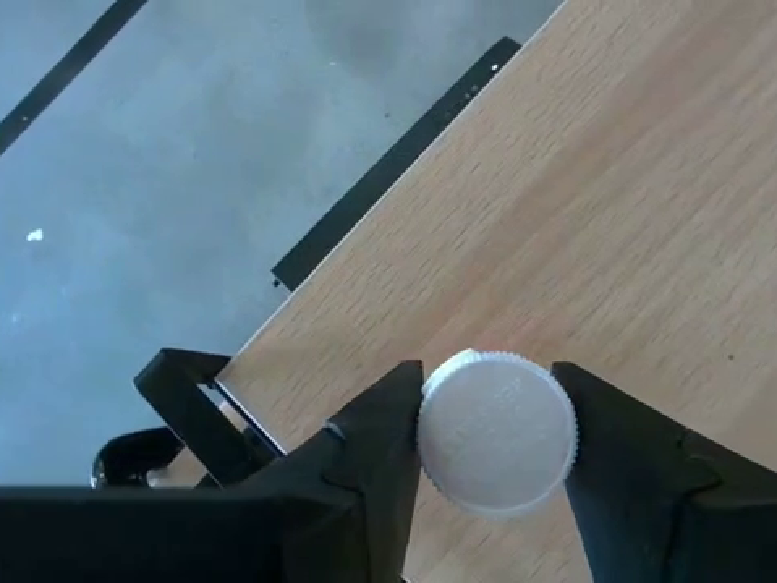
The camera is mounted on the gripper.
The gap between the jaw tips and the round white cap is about 0.025 meters.
